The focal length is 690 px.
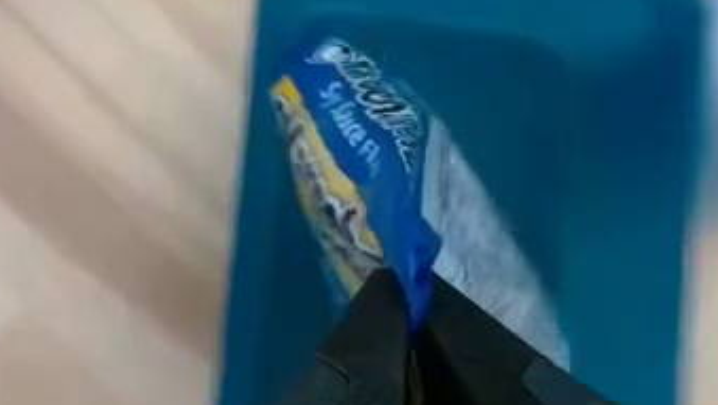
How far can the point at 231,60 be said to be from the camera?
245mm

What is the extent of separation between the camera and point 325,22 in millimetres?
246

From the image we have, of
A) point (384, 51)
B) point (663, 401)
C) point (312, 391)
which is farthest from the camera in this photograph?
point (384, 51)

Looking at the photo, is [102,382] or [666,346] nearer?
[666,346]

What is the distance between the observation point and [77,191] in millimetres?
237

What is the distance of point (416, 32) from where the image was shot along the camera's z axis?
25.0cm

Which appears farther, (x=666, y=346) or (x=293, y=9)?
(x=293, y=9)

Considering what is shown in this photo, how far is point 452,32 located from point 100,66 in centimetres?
12.7

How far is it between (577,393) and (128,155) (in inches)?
7.98

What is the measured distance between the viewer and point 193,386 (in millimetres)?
238

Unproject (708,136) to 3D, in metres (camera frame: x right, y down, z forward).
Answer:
(0.100, -0.019, 0.198)

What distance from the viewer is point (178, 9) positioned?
9.58 inches

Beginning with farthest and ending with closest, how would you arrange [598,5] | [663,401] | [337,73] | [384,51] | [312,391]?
1. [384,51]
2. [598,5]
3. [663,401]
4. [337,73]
5. [312,391]

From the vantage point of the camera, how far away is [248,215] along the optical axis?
0.785 ft

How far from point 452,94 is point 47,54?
144 mm

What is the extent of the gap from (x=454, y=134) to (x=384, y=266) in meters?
0.150

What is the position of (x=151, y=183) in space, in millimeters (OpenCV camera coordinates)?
(-73, -7, 240)

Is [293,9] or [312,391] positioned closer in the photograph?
[312,391]

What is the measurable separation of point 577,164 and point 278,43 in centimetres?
11.6

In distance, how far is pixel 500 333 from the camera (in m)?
0.082

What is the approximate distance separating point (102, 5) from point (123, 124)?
43 mm

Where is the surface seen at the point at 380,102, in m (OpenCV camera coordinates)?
(0.004, -0.019, 0.130)

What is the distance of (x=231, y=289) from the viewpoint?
0.230 m
